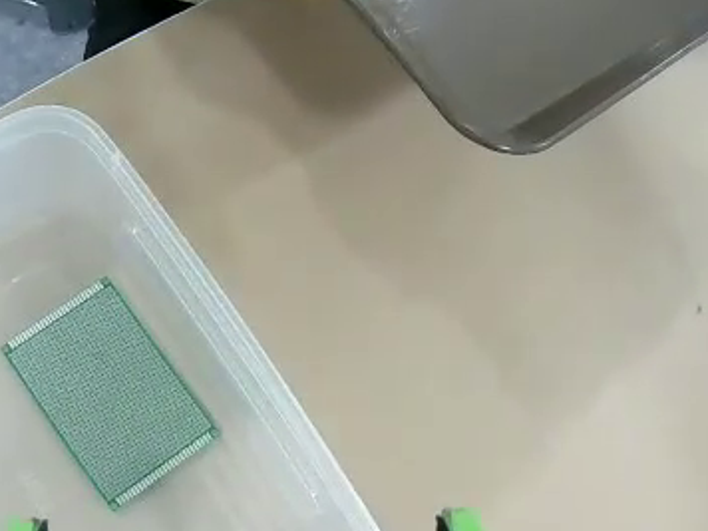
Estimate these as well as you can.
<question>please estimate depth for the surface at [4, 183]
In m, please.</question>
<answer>0.366m.</answer>
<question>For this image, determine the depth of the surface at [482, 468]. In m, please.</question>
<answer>0.459m.</answer>
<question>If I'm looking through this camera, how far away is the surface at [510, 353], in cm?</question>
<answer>48.7cm.</answer>
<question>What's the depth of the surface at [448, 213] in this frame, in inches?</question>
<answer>19.7in.</answer>
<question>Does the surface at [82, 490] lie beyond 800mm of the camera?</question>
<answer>No.</answer>
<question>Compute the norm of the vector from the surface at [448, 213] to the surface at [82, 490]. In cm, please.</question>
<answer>30.2cm.</answer>
